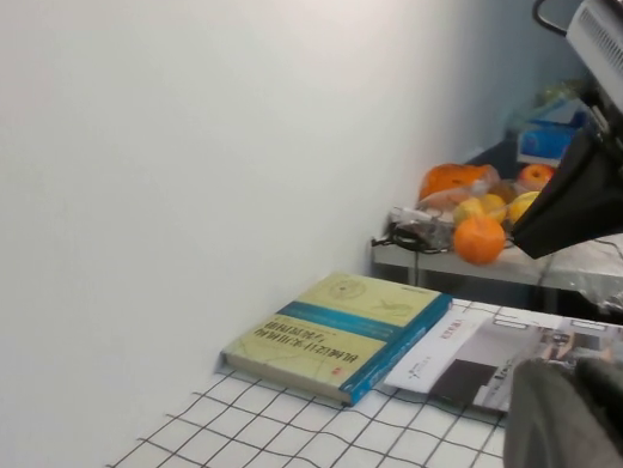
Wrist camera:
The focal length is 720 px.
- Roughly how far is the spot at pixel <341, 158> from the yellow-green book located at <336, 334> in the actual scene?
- 10.3 inches
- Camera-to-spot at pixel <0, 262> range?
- 22.6 inches
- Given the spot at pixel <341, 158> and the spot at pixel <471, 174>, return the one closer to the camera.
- the spot at pixel <341, 158>
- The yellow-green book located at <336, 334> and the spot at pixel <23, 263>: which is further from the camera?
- the yellow-green book located at <336, 334>
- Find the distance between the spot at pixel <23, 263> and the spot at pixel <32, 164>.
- 3.3 inches
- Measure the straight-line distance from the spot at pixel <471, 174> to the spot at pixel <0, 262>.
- 34.1 inches
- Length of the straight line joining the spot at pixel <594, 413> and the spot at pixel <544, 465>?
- 0.4 inches
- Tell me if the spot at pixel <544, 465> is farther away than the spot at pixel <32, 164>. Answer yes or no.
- no
